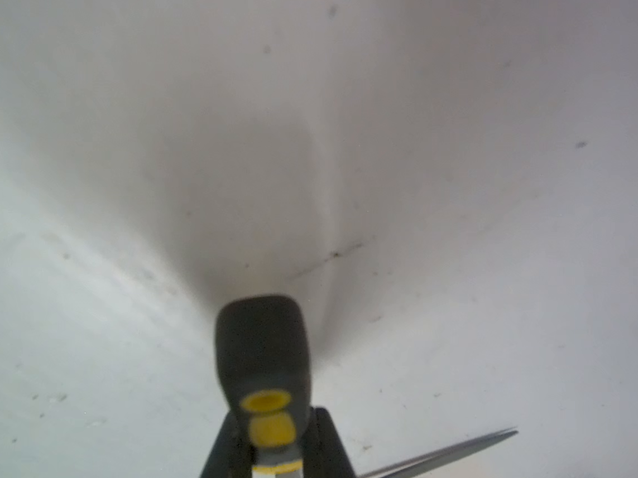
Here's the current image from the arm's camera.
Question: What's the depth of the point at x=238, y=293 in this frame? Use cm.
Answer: Looks like 7.9 cm.

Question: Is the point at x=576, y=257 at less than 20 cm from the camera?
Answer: yes

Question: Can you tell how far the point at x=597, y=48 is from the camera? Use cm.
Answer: Approximately 6.5 cm.

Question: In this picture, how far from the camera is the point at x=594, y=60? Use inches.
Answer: The camera is 2.6 in from the point at x=594, y=60.

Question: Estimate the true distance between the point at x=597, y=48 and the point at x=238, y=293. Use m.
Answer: About 0.077 m apart.

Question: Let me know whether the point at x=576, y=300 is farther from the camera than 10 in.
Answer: no

